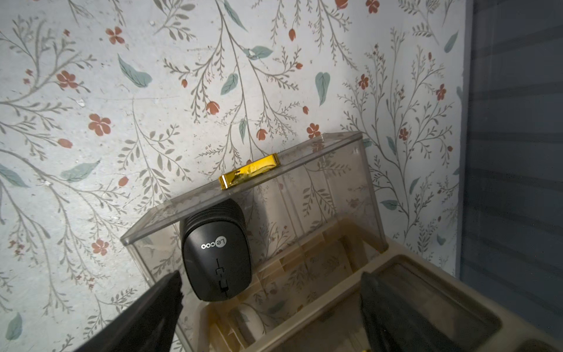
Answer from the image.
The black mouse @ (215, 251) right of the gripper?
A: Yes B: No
B
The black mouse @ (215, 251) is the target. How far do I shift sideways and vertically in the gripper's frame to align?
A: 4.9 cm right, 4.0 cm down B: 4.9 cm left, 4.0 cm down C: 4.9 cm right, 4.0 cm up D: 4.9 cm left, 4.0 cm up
B
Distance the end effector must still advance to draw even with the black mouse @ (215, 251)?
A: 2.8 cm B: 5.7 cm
B
